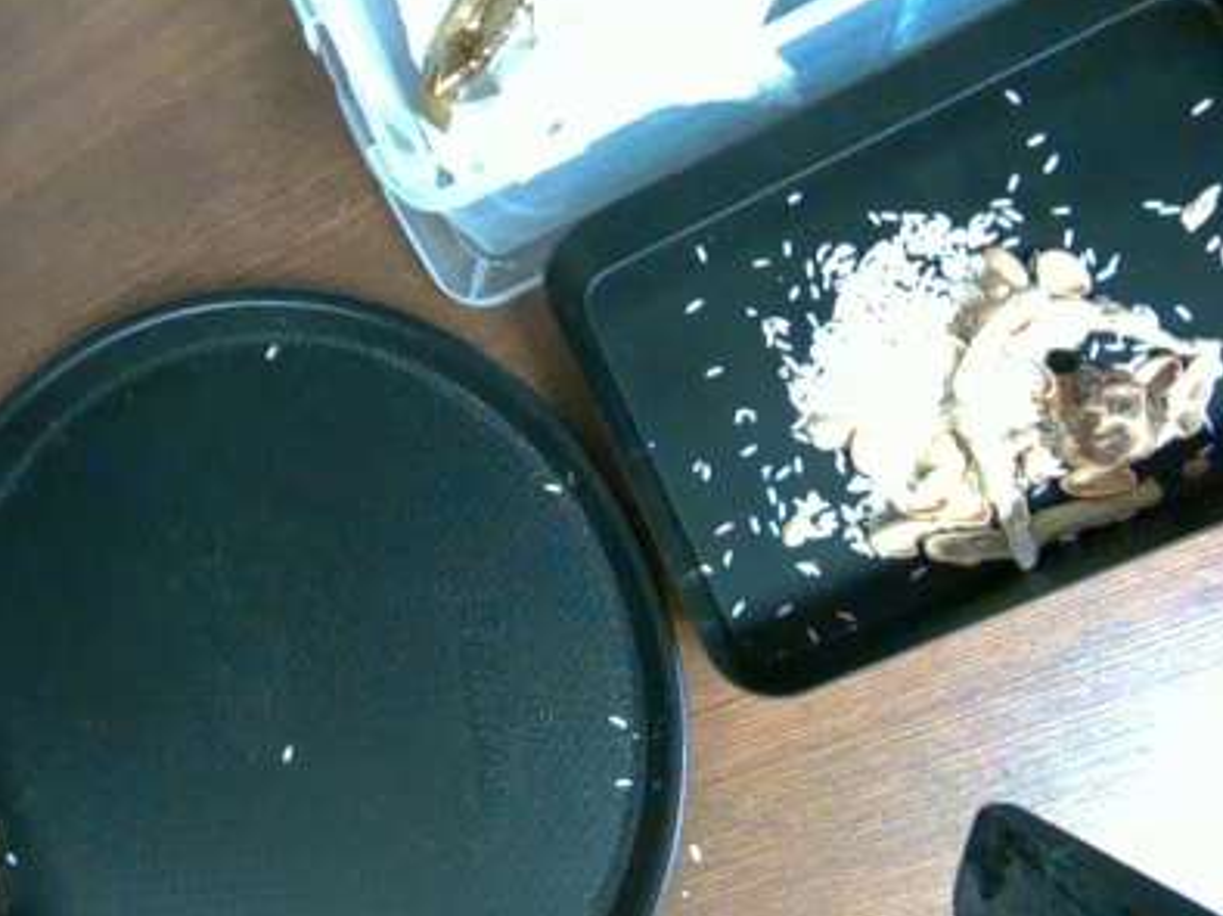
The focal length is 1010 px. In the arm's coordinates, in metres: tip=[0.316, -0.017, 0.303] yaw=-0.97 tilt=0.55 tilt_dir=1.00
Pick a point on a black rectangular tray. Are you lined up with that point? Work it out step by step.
Black rectangular tray: pixel (1205, 17)
Spot straight below the gripper: (663, 634)
Gap right in the image ≈ 0.196 m
Gap up in the image ≈ 0.226 m
Image right, in the arm's axes = (cos(yaw), sin(yaw)) = (cos(-0.97), sin(-0.97)) = (0.565, -0.825)
Image up, in the arm's axes = (-sin(yaw), cos(yaw)) = (0.825, 0.565)
Move = gap right × image right + gap up × image up = 0.196 × (0.565, -0.825) + 0.226 × (0.825, 0.565) = (0.297, -0.034) m
Target = tip + move = (0.316, -0.017) + (0.297, -0.034) = (0.613, -0.051) m
Length of the move = √(0.297² + (-0.034)²) = 0.299 m
Lined up (within 0.02 m)? 0.299 ≥ 0.02, so no
